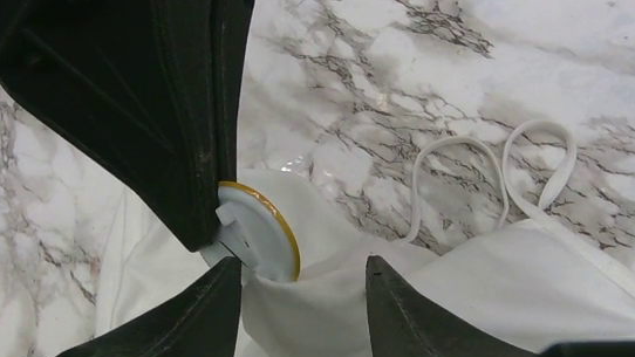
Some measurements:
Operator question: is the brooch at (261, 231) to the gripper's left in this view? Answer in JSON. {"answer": true}
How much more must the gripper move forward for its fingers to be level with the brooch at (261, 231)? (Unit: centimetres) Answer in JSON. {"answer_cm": 0.6}
